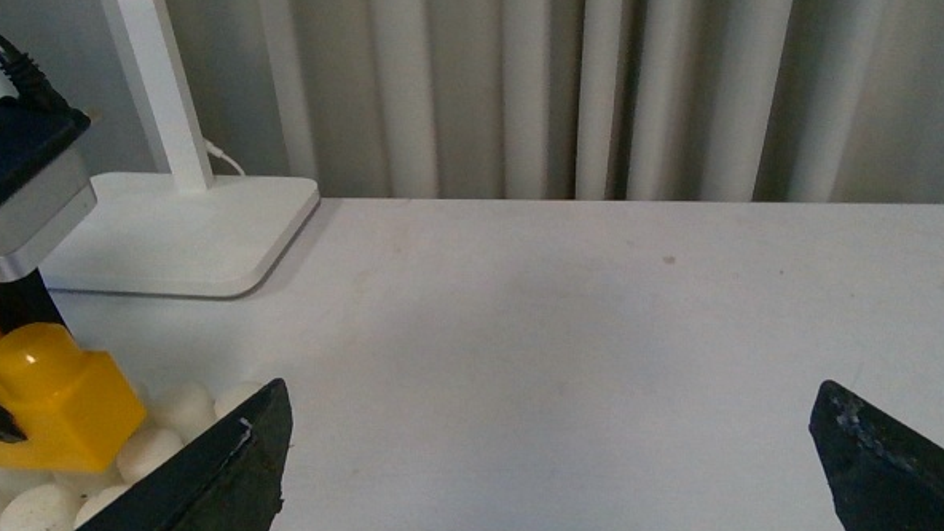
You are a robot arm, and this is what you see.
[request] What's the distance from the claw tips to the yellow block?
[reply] 203 millimetres.
